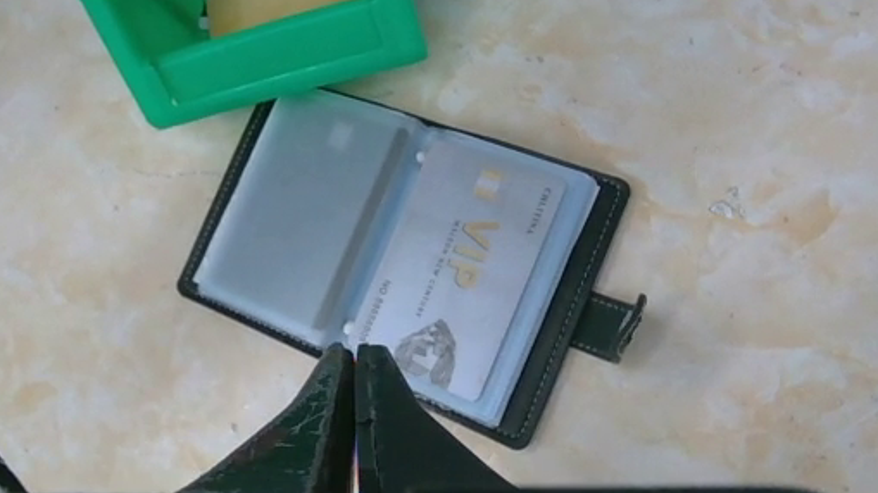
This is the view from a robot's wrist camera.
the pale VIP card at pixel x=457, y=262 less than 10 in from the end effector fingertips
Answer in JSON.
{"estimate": true}
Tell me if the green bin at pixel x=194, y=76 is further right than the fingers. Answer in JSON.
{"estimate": false}
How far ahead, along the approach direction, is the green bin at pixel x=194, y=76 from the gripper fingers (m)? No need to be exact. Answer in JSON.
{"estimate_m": 0.16}
